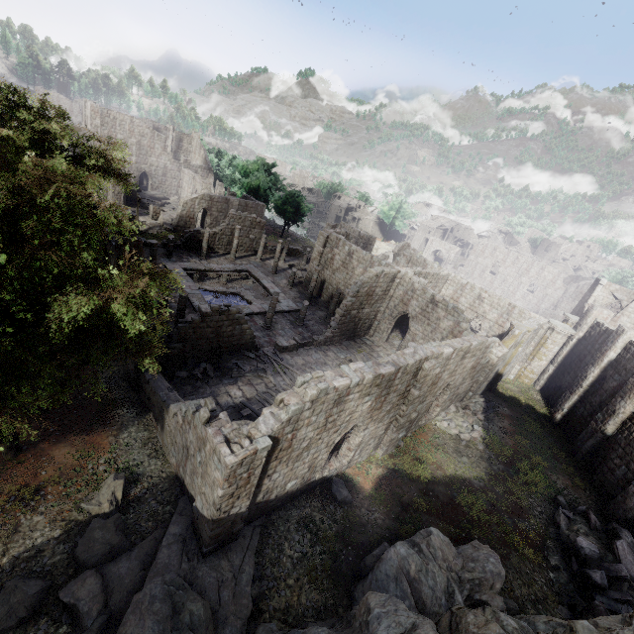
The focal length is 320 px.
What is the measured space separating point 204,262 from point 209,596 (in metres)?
29.5

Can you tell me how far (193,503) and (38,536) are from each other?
5096 mm

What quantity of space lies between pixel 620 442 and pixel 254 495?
71.6 ft

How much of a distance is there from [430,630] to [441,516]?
8.31 meters

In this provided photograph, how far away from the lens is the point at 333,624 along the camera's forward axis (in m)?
9.61

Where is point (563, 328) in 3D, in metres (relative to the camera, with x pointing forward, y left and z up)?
(26.97, -20.94, -0.97)

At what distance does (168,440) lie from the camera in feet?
45.5

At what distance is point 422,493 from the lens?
15.7m

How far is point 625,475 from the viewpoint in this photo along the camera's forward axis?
17.8 meters

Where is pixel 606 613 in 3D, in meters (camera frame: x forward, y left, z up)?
(12.05, -11.01, -11.28)

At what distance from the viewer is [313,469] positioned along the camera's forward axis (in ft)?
43.7

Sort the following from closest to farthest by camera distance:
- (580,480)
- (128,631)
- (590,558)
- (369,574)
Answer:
(128,631), (369,574), (590,558), (580,480)

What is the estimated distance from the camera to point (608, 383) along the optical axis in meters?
21.7

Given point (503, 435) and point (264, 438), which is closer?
point (264, 438)

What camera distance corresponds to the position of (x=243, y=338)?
20.4 m

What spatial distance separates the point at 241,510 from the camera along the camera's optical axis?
10.4m

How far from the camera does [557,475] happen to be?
1928cm

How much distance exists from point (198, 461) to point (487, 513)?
14151 mm

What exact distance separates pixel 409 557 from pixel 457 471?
7.81m

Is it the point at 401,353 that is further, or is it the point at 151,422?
the point at 151,422

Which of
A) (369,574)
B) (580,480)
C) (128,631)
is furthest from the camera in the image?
(580,480)

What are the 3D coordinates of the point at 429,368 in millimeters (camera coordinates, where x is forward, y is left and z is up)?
(14508, -5146, -2335)

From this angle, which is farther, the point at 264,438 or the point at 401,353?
the point at 401,353
